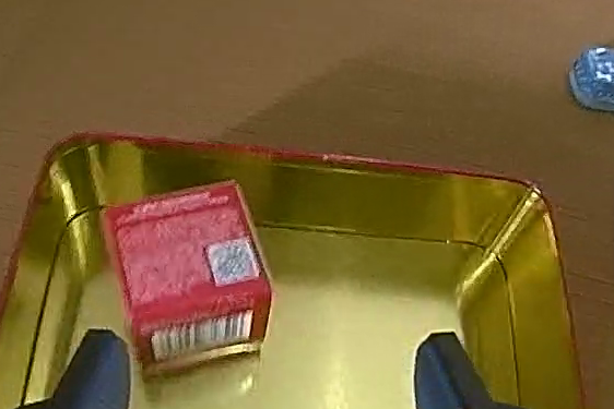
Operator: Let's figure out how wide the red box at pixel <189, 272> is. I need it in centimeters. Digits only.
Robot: 4.8
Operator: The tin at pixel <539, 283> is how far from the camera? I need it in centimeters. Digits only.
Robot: 24.0
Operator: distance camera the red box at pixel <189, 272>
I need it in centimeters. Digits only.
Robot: 21.6
